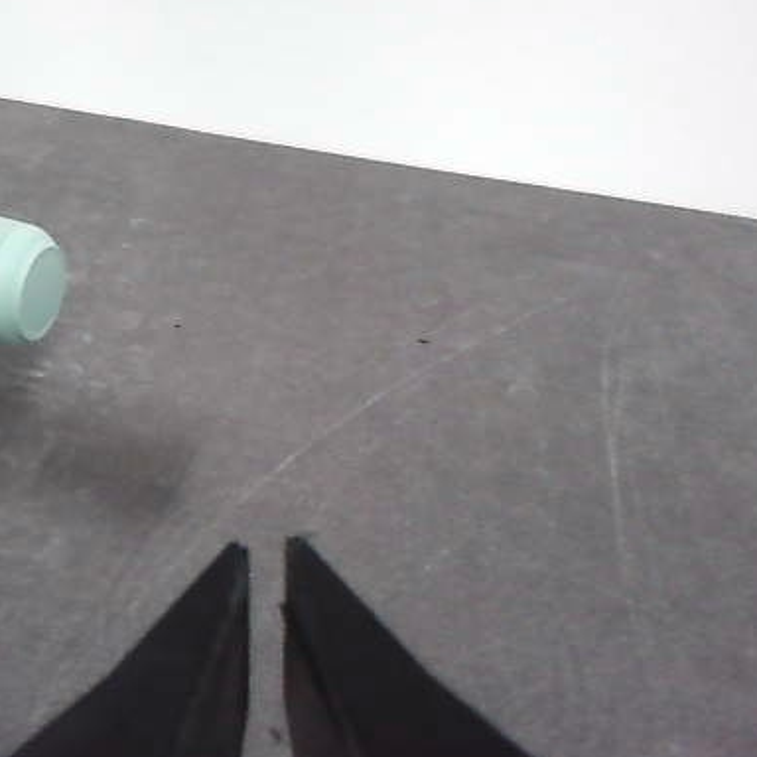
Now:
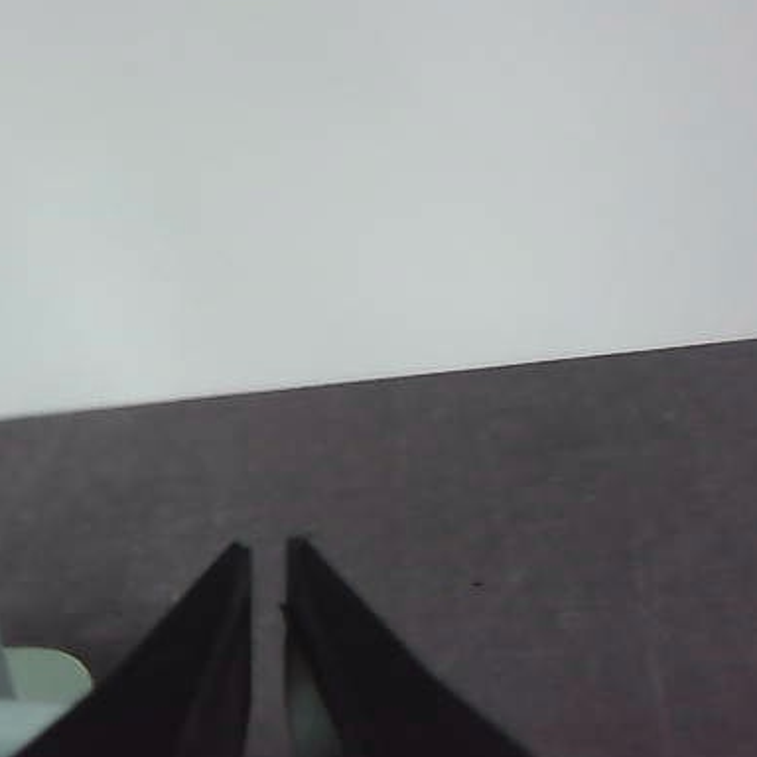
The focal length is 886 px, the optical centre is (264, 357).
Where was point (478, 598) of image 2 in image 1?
[421, 354]
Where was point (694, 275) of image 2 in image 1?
[718, 126]
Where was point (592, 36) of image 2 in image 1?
out of view
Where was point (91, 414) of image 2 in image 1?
[9, 105]
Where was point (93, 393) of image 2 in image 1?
[17, 82]
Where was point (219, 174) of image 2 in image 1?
out of view
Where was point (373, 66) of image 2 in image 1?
out of view
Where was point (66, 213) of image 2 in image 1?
out of view
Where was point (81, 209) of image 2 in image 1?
out of view
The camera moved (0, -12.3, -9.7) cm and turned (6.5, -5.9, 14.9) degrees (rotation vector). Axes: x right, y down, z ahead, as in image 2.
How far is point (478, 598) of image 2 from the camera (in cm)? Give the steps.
Same point in image 1: (421, 354)
Lens distortion: small
Without the rotation = (421, 354) rotated by (-6.5, 5.9, -14.9) degrees = (524, 401)
Parallax in y = 401 − 598 = -197 px
Pixels from centre = 401 − 357 = 44 px
Depth = (focal length × move down − pixels from centre × move ahead) ÷ parallax = (886 × (-12.3) − 44 × (-9.7)) ÷ (-197) = (-10897.8 − (-426.8)) ÷ (-197) = -10471 ÷ (-197) = 53.2 cm
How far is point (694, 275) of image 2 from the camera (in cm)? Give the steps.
Same point in image 1: (718, 126)
Lens distortion: small
Without the rotation = (718, 126) rotated by (-6.5, 5.9, -14.9) degrees = (757, 97)
Parallax in y = 97 − 275 = -178 px
Pixels from centre = 97 − 357 = -260 px
Depth = (focal length × move down − pixels from centre × move ahead) ÷ parallax = (886 × (-12.3) − (-260) × (-9.7)) ÷ (-178) = (-10897.8 − 2522) ÷ (-178) = -13419.8 ÷ (-178) = 75.4 cm
